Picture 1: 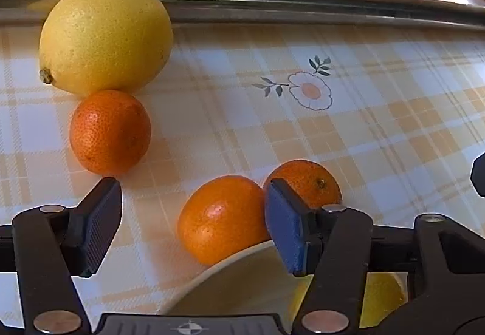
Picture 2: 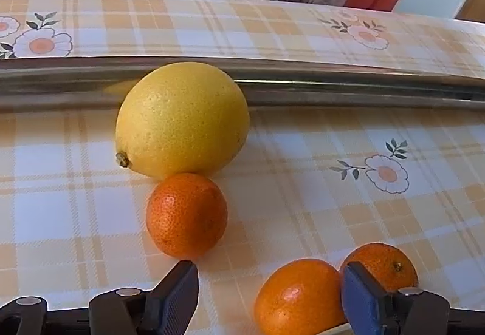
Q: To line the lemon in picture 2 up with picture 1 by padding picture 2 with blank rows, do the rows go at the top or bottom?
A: Bottom.
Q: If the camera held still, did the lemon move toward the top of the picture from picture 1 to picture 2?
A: No.
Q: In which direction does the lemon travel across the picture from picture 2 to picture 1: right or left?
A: Left.
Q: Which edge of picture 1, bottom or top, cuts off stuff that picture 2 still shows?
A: Top.
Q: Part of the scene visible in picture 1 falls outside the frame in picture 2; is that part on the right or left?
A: Right.
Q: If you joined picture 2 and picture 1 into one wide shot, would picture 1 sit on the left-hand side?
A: No.
